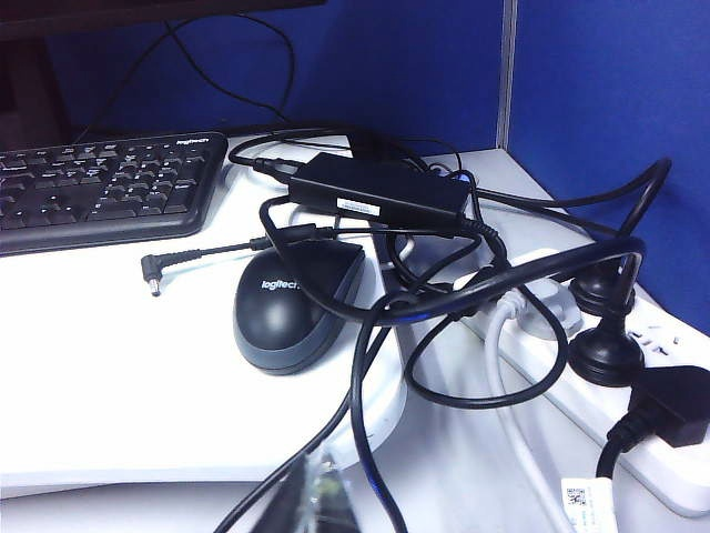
In this image, how far are the gripper's fingertips from the white power strip at pixel (621, 412) (meters)? Digits only.
0.197

In this image, how far are the gripper's fingertips from the black mouse at pixel (294, 303) (meters)? Digits only.
0.148

In this image, how far are the gripper's fingertips from the power adapter at pixel (377, 189) (meters)? Digits only.
0.289

